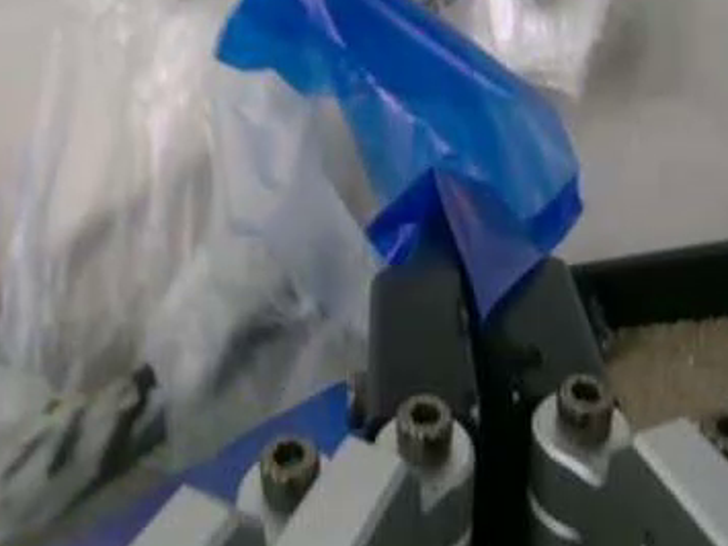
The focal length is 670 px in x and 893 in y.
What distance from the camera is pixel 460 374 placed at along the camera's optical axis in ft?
0.331

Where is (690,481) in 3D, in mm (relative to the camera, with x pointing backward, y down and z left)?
(-73, 17, -36)

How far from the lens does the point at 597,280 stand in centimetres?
55.9

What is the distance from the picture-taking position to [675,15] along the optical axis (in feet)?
1.467

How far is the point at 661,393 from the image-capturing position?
19.84 inches

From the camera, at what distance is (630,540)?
82 mm

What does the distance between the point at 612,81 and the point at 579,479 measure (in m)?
0.447

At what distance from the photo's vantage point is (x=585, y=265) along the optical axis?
0.561 m

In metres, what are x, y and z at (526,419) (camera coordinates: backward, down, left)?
(-0.098, 0.016, -0.024)

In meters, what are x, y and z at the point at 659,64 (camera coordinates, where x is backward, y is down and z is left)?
(-0.466, -0.113, -0.212)

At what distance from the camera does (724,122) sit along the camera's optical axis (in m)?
0.462

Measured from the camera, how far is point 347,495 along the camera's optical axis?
76 millimetres

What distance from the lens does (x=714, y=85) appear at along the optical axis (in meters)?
0.455
